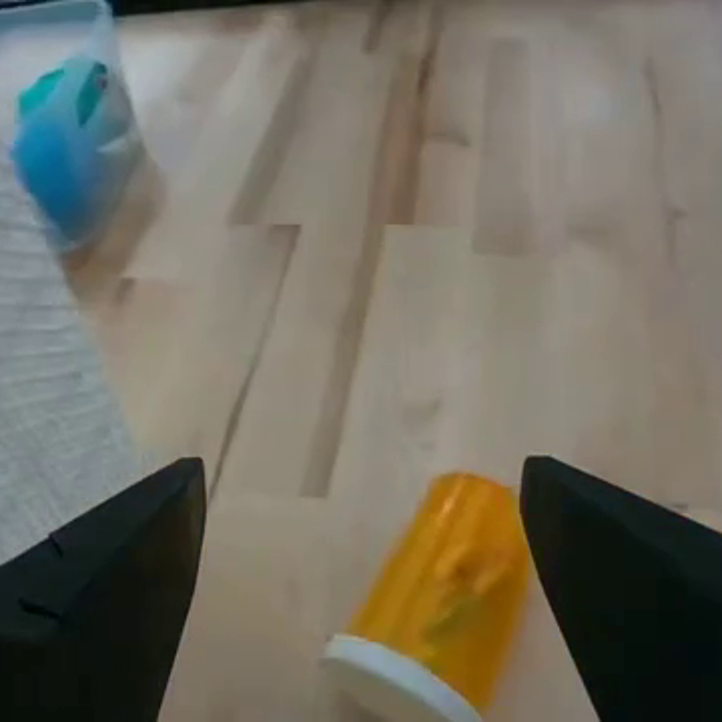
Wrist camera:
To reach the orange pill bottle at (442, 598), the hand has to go right.
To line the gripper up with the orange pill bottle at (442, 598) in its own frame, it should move 2.4 centimetres right and 5.7 centimetres down.
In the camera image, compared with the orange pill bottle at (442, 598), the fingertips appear higher.
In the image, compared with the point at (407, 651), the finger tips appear higher.
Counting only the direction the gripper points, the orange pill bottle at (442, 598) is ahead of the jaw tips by 4.0 centimetres.
